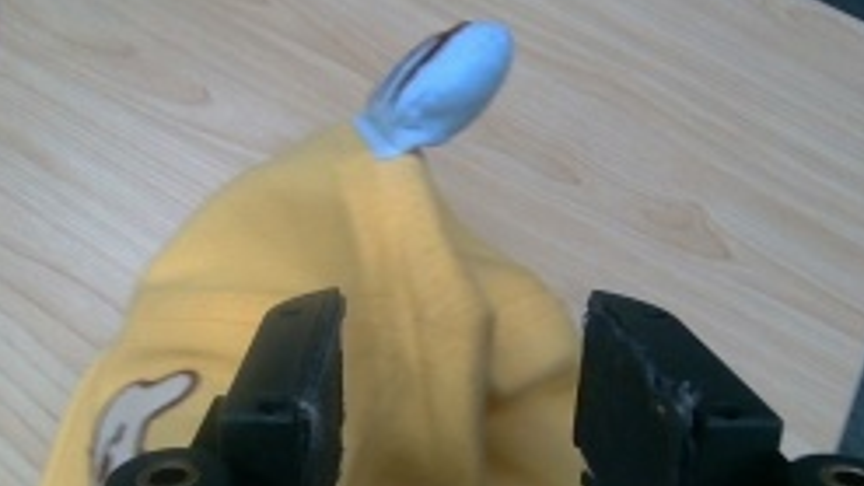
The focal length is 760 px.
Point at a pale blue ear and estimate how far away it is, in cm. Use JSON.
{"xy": [435, 89], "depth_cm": 14.7}
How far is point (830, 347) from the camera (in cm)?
29.4
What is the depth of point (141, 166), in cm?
29.9
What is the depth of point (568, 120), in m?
0.337
